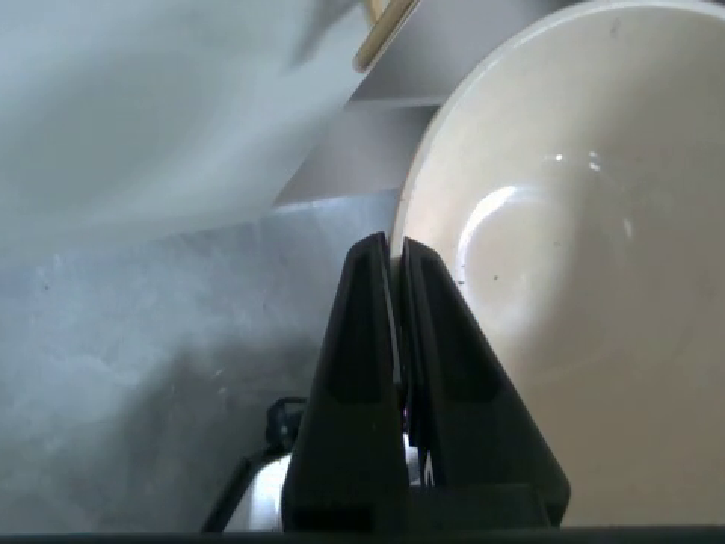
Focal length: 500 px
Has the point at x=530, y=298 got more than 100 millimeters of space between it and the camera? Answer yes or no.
yes
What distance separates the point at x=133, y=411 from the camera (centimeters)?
68.3
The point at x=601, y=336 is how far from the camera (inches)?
6.9
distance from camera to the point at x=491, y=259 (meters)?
0.172
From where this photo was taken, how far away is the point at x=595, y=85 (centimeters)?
14.7
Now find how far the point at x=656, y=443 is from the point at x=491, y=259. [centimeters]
7.9
